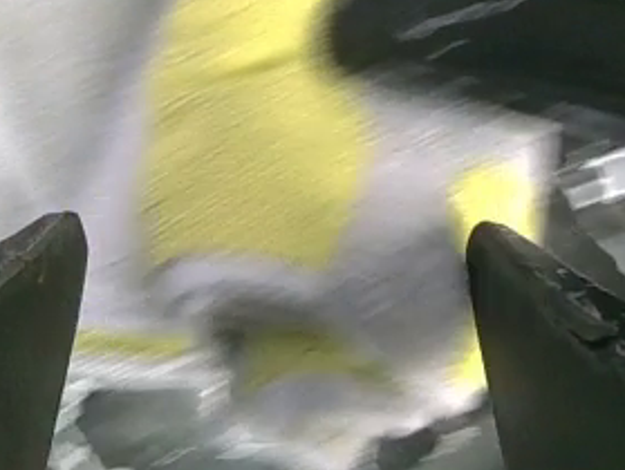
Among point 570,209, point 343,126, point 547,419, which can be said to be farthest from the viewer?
point 570,209

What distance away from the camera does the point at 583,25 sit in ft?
0.430

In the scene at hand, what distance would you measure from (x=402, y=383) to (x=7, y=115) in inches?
3.87

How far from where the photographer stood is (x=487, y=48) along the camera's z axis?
14.0 centimetres

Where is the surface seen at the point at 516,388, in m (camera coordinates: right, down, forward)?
(0.029, 0.021, 0.127)

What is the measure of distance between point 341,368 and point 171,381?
0.064 metres

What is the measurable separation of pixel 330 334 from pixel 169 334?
6.0 centimetres

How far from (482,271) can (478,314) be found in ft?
0.039

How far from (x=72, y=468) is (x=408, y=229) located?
10.0 centimetres

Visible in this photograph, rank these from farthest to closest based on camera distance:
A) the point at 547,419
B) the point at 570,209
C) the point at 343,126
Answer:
the point at 570,209 → the point at 343,126 → the point at 547,419

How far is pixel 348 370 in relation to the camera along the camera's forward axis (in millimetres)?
153

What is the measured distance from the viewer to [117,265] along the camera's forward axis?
0.632 ft

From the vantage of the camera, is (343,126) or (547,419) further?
(343,126)

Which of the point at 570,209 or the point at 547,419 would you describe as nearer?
the point at 547,419

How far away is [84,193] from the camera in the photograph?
0.190 meters

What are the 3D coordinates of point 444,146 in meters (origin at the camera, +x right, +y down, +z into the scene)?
(0.023, -0.015, 0.150)

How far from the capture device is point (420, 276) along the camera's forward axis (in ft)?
0.494

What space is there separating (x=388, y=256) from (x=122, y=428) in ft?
0.283

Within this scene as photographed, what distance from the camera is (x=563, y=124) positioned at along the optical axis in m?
0.137

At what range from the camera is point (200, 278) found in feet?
0.494

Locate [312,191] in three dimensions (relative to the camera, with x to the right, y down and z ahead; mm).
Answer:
(0, -8, 148)

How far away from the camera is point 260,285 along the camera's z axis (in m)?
0.149

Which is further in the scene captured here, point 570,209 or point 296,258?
point 570,209
